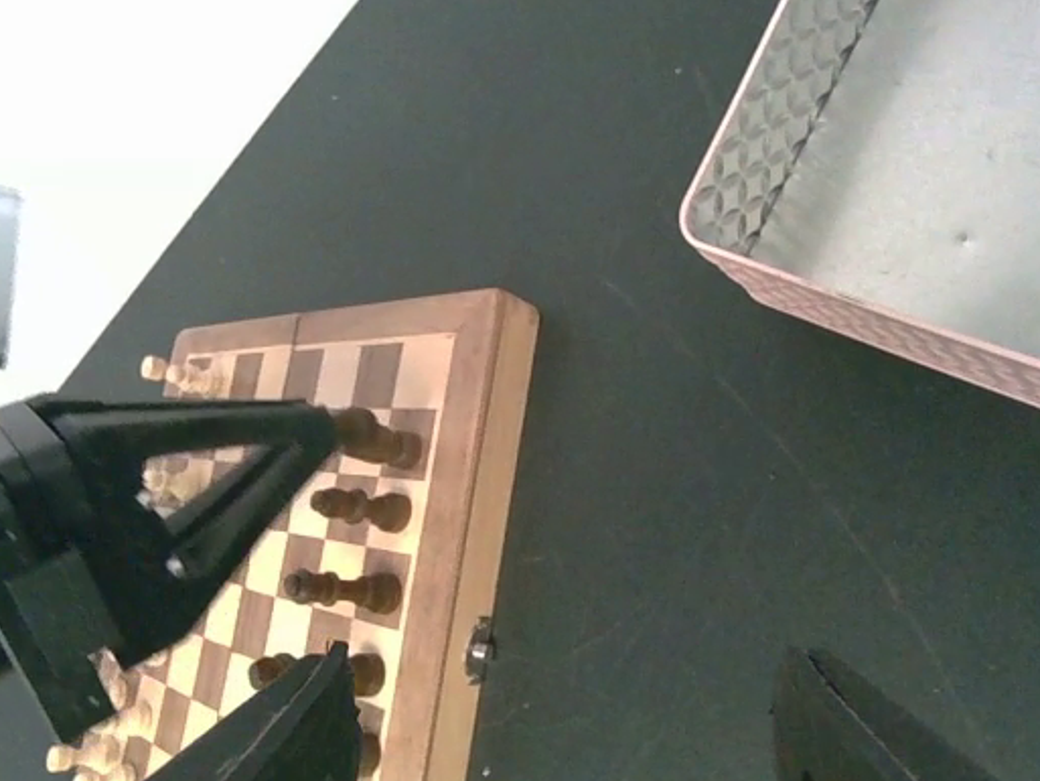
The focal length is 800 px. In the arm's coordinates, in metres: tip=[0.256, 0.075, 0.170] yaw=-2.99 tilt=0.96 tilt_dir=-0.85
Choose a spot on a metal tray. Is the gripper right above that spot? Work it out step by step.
Metal tray: at (943, 175)
Spot straight below the gripper: (922, 683)
Gap right in the image ≈ 0.028 m
Gap up in the image ≈ 0.149 m
Image right, in the arm's axes = (cos(yaw), sin(yaw)) = (cos(-2.99), sin(-2.99)) = (-0.989, -0.151)
Image up, in the arm's axes = (-sin(yaw), cos(yaw)) = (0.151, -0.989)
Move = gap right * image right + gap up * image up = 0.028 * (-0.989, -0.151) + 0.149 * (0.151, -0.989) = (-0.005, -0.152) m
New position = tip + move = (0.256, 0.075) + (-0.005, -0.152) = (0.251, -0.077) m
Length of the move = sqrt((-0.005)^2 + (-0.152)^2) = 0.152 m
Lined up (within 0.02 m)? 0.152 >= 0.02, so no
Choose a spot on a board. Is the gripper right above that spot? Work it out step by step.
Board: at (438, 366)
Spot straight below the gripper: (922, 683)
Gap right in the image ≈ -0.171 m
Gap up in the image ≈ 0.127 m
Image right, in the arm's axes = (cos(yaw), sin(yaw)) = (cos(-2.99), sin(-2.99)) = (-0.989, -0.151)
Image up, in the arm's axes = (-sin(yaw), cos(yaw)) = (0.151, -0.989)
Move = gap right * image right + gap up * image up = -0.171 * (-0.989, -0.151) + 0.127 * (0.151, -0.989) = (0.188, -0.100) m
New position = tip + move = (0.256, 0.075) + (0.188, -0.100) = (0.444, -0.025) m
Length of the move = sqrt(0.188^2 + (-0.100)^2) = 0.213 m
Lined up (within 0.02 m)? 0.213 >= 0.02, so no
